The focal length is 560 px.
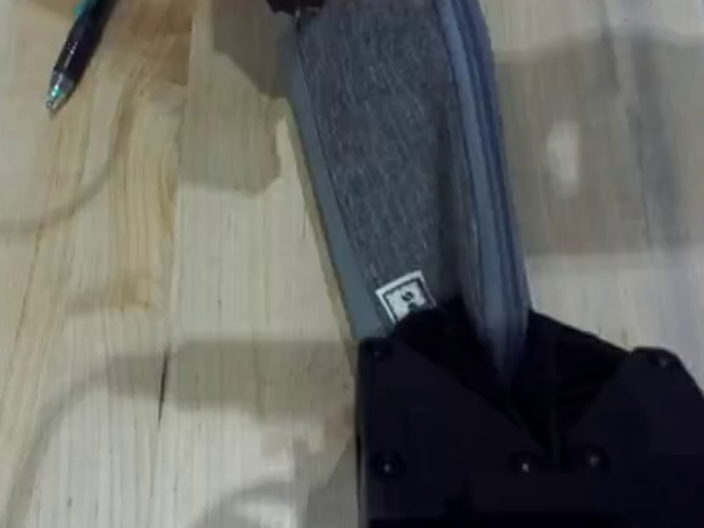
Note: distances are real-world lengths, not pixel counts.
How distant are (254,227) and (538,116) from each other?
0.156 m

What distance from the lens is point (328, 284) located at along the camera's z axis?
0.857ft

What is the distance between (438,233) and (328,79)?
7.7 cm

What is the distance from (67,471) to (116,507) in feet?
0.085

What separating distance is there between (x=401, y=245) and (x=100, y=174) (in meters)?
0.154

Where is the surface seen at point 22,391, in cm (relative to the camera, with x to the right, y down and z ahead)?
(-14.2, 5.5, 23.9)

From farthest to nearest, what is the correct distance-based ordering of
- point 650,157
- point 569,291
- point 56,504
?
point 650,157, point 569,291, point 56,504

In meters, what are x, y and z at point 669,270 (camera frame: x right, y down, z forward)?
(0.153, 0.003, 0.273)

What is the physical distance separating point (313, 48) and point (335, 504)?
18.9 cm

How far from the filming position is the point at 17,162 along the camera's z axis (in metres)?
0.269

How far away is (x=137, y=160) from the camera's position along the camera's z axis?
0.273 m

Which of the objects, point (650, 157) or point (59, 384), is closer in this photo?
point (59, 384)

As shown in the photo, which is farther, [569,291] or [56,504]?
[569,291]

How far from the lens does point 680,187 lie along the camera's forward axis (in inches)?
11.26

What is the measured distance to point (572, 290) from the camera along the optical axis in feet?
0.877

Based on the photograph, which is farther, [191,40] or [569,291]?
[191,40]

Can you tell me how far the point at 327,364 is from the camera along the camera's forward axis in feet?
0.821

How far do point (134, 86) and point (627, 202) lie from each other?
0.833 feet

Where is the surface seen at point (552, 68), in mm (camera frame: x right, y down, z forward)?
(106, -104, 302)

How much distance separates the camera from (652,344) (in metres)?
0.262

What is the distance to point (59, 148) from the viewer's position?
0.892ft

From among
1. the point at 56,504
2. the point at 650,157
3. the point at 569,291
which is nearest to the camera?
the point at 56,504

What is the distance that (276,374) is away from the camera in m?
0.248
